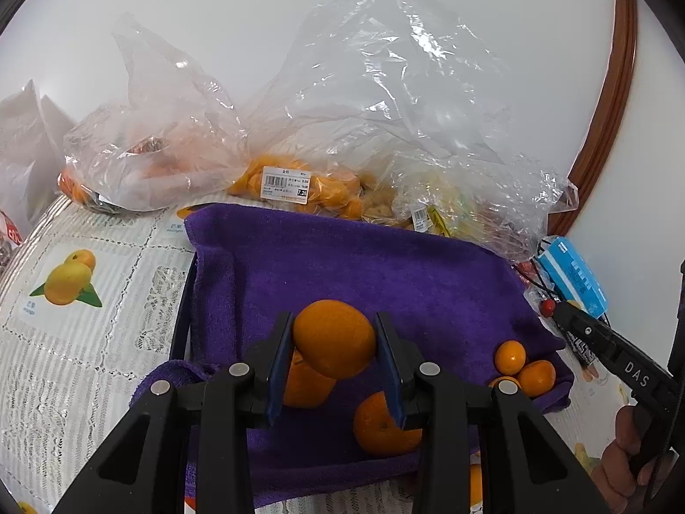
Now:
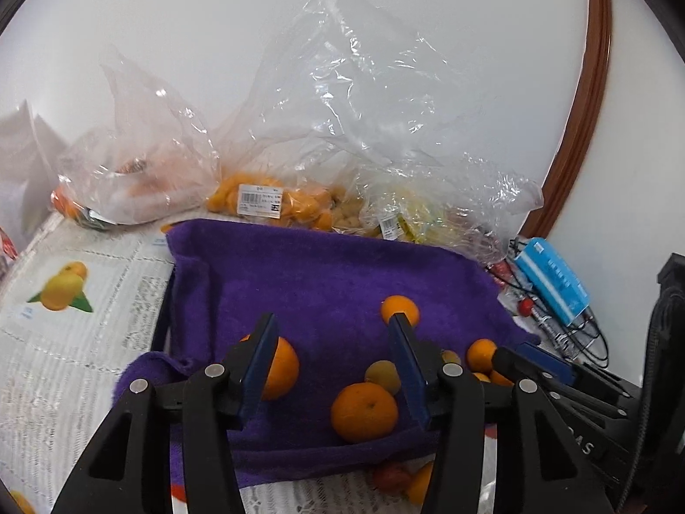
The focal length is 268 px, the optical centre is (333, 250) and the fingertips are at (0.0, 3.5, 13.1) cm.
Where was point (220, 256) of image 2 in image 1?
[245, 245]
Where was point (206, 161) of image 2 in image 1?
[231, 140]
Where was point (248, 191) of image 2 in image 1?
[273, 174]
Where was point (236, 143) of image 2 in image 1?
[268, 121]
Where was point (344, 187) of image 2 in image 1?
[375, 173]
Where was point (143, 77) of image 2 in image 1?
[162, 48]
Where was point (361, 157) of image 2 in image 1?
[414, 145]
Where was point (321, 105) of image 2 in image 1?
[373, 84]
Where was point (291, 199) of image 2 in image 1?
[320, 184]
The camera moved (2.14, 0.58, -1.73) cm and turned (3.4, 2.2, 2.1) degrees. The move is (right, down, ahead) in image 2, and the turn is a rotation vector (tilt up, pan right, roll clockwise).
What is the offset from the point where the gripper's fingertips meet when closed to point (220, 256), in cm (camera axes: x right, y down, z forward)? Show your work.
In image 1: (245, 245)
Lens distortion: too large to triangulate
Depth by eye ~ 23.5 cm
Right of the camera ~ -10.5 cm
Down from the camera ~ 0.5 cm
From the fingertips = (right, down, depth) - fingertips = (-10.5, 0.5, 23.5) - (0.0, 3.5, 13.1) = (-10.5, -3.0, 10.4) cm
Would closing now pinch that exact spot? no
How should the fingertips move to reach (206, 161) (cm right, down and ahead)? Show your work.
In image 1: (231, 140)
Lens distortion: too large to triangulate
Depth by eye ~ 19.6 cm
Right of the camera ~ -10.6 cm
Down from the camera ~ -7.4 cm
From the fingertips = (right, down, depth) - fingertips = (-10.6, -7.4, 19.6) - (0.0, 3.5, 13.1) = (-10.6, -10.9, 6.5) cm
Would closing now pinch that exact spot? no
